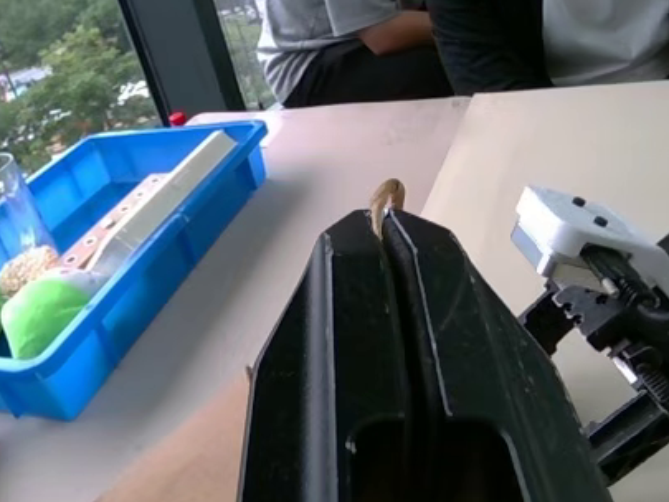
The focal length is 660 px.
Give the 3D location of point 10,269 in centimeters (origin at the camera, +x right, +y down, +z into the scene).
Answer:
(-26.1, 1.5, 52.4)

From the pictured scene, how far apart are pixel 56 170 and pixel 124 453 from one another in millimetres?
376

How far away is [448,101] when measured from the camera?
77.6 centimetres

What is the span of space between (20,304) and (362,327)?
0.443 m

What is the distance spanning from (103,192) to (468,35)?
0.525 meters

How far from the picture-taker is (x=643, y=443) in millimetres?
255

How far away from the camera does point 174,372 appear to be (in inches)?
17.84

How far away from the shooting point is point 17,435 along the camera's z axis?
0.433 m

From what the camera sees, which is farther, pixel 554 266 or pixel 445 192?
pixel 445 192

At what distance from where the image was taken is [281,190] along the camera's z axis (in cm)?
64.5

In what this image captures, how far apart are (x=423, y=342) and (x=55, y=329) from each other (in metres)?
0.424

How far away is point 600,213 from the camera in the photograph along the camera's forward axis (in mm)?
269

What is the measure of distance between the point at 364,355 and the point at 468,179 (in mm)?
535

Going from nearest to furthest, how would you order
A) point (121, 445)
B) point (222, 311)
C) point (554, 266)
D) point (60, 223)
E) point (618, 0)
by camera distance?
point (554, 266), point (121, 445), point (222, 311), point (60, 223), point (618, 0)

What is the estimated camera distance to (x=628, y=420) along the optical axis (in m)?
0.260

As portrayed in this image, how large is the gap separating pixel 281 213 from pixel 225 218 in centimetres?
5.1

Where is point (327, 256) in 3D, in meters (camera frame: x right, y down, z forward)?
(-0.001, 0.001, 0.079)

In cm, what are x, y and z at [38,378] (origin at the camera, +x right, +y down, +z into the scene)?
(-18.0, 7.8, 40.0)

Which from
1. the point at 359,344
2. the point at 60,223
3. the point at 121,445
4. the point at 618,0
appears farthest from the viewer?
the point at 618,0

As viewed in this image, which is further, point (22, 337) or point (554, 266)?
point (22, 337)

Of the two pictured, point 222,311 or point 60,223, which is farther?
point 60,223

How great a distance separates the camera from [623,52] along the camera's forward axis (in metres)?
0.873

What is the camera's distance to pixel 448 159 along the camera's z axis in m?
0.622
